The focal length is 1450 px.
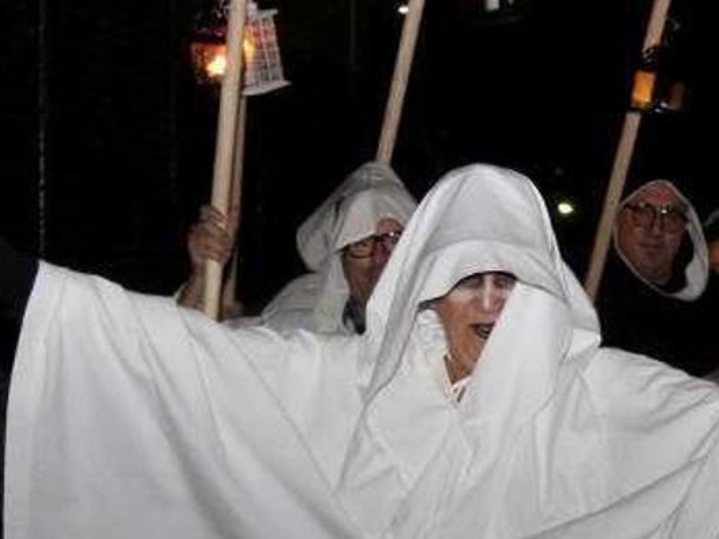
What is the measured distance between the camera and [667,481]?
3929 millimetres

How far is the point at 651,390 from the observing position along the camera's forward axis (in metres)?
4.10

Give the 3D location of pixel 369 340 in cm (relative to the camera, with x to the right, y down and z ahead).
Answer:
(3, 21, 419)

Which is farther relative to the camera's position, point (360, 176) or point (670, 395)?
point (360, 176)

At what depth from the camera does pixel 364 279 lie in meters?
5.71

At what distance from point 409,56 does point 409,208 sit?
841mm

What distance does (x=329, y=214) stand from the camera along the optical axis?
21.1ft

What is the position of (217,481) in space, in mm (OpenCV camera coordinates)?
(-390, 583, 4006)

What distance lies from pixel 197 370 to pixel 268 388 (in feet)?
0.68

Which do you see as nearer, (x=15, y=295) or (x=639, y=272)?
(x=15, y=295)

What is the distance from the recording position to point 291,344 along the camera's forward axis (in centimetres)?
419

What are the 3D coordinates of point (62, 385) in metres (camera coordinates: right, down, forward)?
(-0.79, 0.31, 3.90)

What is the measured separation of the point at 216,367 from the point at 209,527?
44 centimetres

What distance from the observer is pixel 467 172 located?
4.15 meters

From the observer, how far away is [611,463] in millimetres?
4069

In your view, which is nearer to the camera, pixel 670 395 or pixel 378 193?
pixel 670 395

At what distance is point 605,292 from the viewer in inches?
241

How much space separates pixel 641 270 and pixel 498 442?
2.44 metres

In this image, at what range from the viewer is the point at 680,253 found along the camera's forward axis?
21.5 feet

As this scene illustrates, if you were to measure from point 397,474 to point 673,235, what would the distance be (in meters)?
2.72

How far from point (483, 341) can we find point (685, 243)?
2.87 meters
